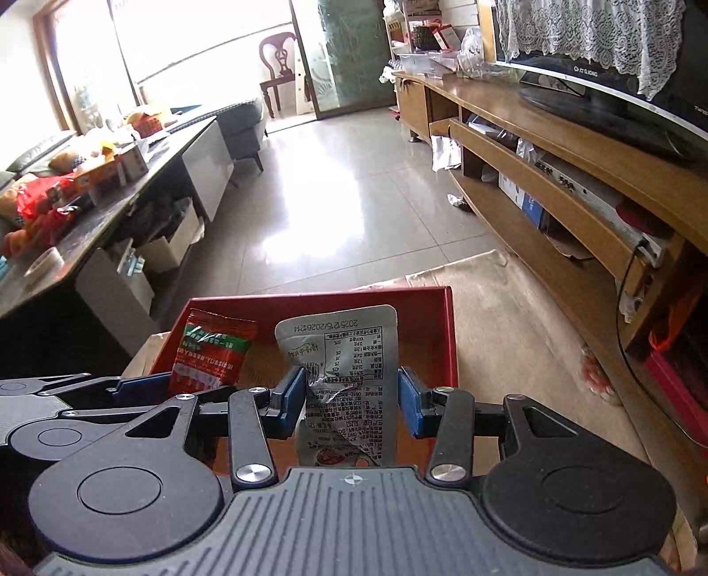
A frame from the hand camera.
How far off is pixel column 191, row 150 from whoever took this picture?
94.2 centimetres
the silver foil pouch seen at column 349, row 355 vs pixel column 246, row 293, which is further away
pixel column 246, row 293
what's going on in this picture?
a black gripper with blue fingertips holds a silver packet over a red box with another packet in it, in a cluttered living room with a tv on a wooden stand.
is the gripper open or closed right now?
partly closed, gripping something
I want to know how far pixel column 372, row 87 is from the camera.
232.0 centimetres
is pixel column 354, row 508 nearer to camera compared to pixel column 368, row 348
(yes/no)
yes
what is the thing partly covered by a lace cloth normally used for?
watching shows and videos
